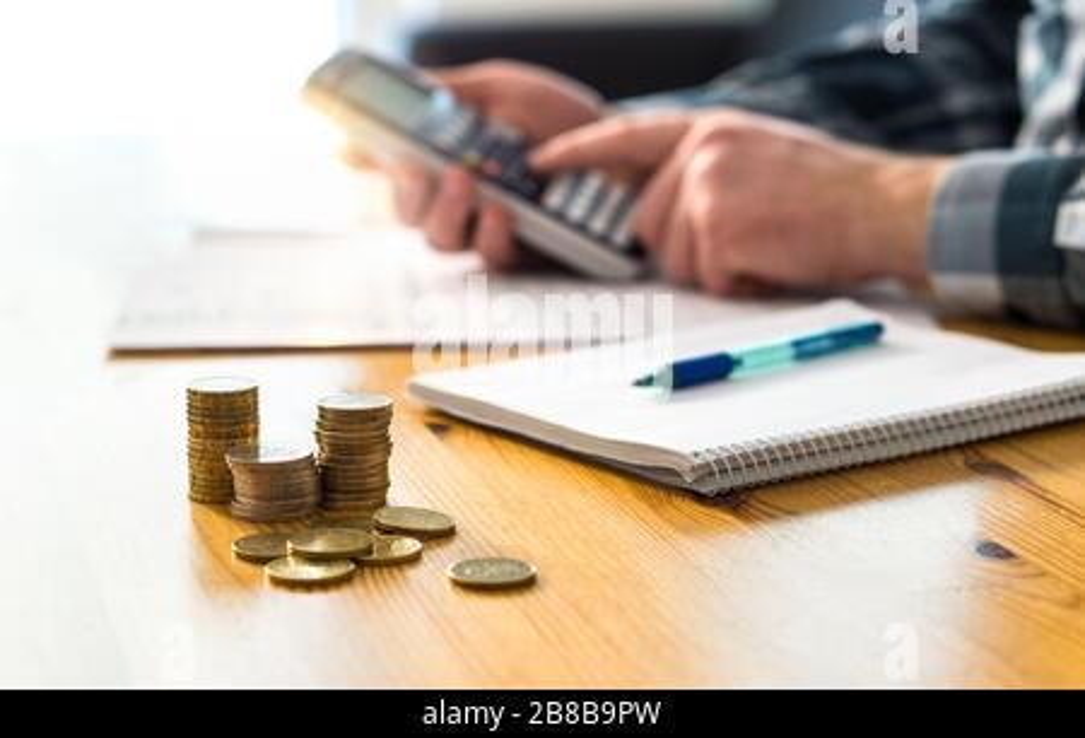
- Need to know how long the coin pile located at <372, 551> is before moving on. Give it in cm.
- Probably 8.2 cm.
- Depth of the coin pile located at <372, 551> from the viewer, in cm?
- About 71.0 cm.
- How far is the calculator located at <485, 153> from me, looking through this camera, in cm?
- That's 115.5 cm.
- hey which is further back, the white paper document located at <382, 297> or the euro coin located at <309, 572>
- My answer is the white paper document.
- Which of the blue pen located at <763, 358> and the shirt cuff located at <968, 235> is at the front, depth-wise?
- The blue pen sits closer.
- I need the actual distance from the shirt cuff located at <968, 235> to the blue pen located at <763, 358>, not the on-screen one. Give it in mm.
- I get 197 mm.
